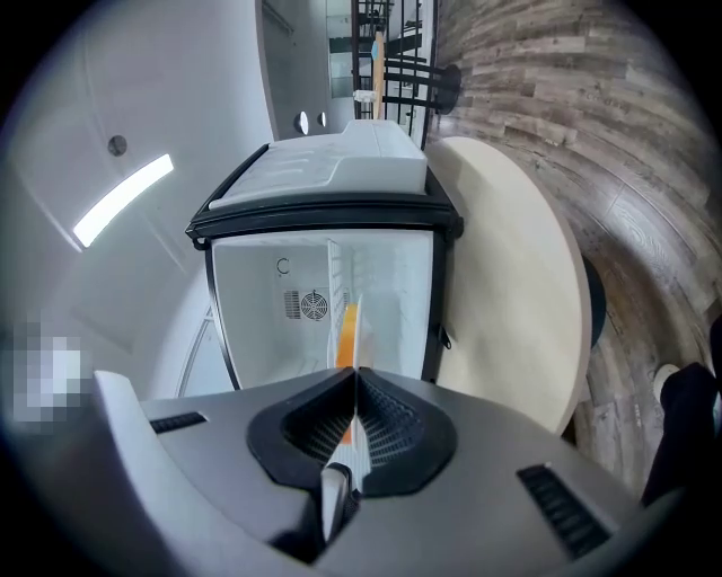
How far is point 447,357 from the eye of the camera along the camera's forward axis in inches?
12.03

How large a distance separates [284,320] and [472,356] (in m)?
0.511

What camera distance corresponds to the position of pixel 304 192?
0.756 ft

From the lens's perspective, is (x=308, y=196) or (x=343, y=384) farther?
(x=308, y=196)

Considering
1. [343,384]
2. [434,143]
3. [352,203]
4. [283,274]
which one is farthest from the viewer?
[283,274]

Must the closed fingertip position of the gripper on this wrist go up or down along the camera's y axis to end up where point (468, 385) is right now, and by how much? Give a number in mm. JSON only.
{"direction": "down", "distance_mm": 111}

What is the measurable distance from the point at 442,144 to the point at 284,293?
56.5 centimetres

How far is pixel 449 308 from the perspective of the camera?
30.4 centimetres

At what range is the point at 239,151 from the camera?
190.2cm

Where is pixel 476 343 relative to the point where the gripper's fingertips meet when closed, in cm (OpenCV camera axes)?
(18.1, 3.2, 11.5)

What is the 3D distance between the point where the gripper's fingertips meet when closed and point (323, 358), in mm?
468

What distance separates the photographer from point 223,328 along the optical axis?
0.306 metres

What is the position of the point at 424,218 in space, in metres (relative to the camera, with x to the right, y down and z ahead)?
(0.094, -0.101, 0.233)

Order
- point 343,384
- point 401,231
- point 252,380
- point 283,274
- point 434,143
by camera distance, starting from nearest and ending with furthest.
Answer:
1. point 343,384
2. point 401,231
3. point 434,143
4. point 252,380
5. point 283,274

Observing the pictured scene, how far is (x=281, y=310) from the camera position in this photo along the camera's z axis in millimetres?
514

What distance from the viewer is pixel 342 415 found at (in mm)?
90

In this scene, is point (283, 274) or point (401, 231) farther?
point (283, 274)

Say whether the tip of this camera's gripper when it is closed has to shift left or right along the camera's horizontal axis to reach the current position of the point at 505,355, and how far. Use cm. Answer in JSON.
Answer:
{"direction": "right", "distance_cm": 18.3}

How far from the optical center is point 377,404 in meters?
0.082

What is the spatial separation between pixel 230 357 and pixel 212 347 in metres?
1.347

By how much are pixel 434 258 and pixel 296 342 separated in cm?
48.7

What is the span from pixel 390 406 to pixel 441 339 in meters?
0.264

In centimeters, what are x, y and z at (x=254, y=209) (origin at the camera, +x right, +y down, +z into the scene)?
(-16.0, -11.7, 22.1)

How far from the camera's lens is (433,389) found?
0.076 meters

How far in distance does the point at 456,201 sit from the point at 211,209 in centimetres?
43.8

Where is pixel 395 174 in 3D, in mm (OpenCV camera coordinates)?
(49, -159, 212)

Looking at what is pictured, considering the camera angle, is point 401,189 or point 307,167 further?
point 307,167
